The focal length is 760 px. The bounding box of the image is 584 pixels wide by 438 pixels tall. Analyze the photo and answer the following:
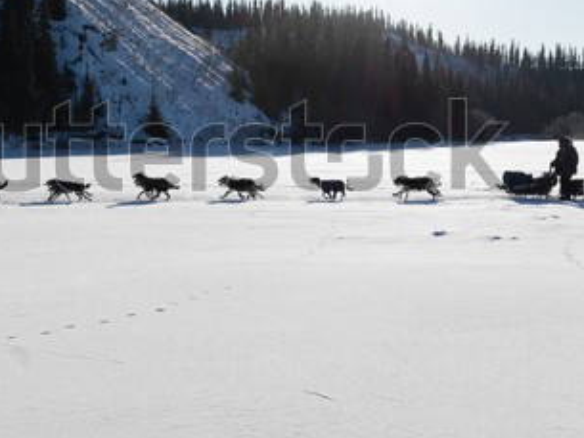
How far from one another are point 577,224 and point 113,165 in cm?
3139

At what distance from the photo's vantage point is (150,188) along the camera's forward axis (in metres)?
22.7

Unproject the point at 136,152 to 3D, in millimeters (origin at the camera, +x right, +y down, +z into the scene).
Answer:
(-14127, -6109, 67679)

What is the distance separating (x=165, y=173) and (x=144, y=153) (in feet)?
89.0

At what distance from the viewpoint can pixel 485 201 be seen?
22467mm

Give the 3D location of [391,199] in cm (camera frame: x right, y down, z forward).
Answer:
(295, -61, 2346)

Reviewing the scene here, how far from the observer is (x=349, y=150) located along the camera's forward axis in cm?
7465

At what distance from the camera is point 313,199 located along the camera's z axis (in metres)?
23.2

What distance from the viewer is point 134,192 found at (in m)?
25.7

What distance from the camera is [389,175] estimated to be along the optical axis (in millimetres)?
36273

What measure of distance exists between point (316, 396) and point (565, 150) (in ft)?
64.6

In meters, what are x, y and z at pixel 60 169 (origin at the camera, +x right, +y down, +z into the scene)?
(-12.21, -2.61, 38.68)

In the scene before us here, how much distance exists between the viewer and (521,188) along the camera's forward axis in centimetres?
2336

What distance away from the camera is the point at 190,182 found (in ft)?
100

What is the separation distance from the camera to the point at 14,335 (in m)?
6.25

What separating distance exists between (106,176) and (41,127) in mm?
46396

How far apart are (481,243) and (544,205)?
28.5 ft
